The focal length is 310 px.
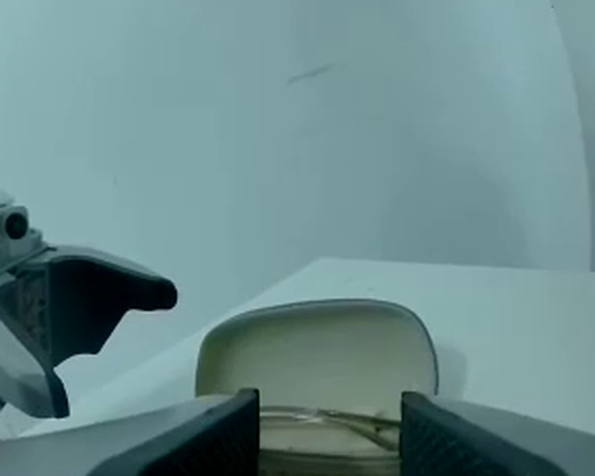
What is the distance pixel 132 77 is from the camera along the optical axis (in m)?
0.57

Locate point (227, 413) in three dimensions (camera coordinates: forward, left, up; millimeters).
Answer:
(92, 23, -56)

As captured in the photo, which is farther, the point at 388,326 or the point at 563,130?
the point at 563,130

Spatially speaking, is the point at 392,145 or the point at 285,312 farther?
the point at 392,145

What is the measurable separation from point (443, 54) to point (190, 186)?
530 millimetres

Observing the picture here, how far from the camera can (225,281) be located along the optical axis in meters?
0.66

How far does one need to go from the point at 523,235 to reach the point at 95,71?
3.122 feet

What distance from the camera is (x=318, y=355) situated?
0.19 m

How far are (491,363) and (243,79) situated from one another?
1.837 feet

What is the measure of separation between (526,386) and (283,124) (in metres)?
0.51

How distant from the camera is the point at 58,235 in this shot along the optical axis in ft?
2.39

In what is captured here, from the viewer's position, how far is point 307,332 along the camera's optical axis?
0.653ft

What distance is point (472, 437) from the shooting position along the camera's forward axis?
63 millimetres

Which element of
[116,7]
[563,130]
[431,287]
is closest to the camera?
[431,287]

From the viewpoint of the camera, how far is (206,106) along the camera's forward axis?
554mm

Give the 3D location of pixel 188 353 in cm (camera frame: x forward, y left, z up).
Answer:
(35.0, 13.1, -13.7)

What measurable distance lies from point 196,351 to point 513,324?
32.8 centimetres

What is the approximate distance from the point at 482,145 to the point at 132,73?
0.69m

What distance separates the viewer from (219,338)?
0.23 metres

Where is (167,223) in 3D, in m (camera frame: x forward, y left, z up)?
(0.643, 0.278, 0.030)

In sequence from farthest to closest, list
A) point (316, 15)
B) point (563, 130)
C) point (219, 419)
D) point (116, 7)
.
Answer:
point (116, 7), point (316, 15), point (563, 130), point (219, 419)

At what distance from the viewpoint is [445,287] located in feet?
0.99

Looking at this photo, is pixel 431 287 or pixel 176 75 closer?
pixel 431 287
